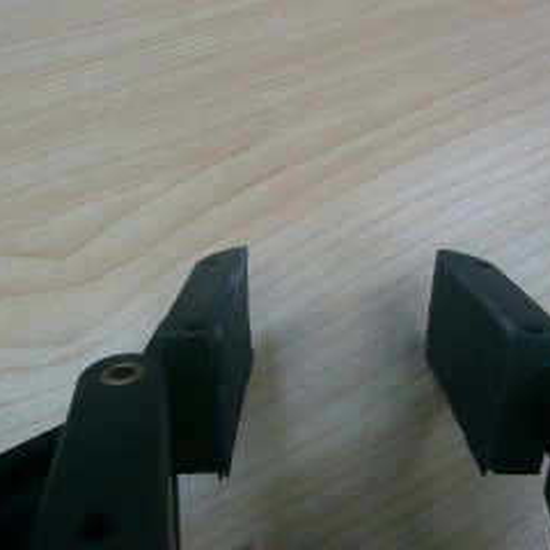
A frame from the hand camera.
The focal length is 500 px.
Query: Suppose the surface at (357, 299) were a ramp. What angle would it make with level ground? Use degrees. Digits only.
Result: 0
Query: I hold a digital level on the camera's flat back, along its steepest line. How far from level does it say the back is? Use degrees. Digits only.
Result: 31
